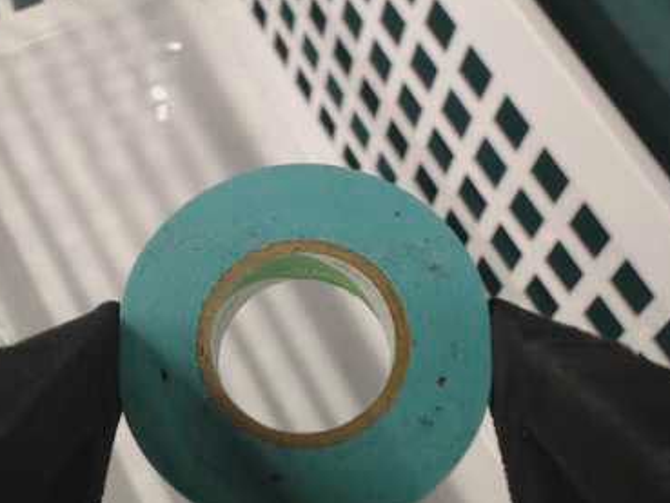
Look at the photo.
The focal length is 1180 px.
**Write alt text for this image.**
A teal roll of tape held between two dark gripper fingers over a white plastic basket.

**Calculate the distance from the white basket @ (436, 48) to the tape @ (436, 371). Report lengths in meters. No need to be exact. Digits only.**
0.16

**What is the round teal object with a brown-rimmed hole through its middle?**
It is a roll of tape.

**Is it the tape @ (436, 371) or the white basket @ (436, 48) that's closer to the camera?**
tape

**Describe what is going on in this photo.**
Dark gripper fingers on the left and right hold a teal roll of tape. Behind it is a white plastic basket with ridges on its bottom and rows of diamond-shaped holes in one side.

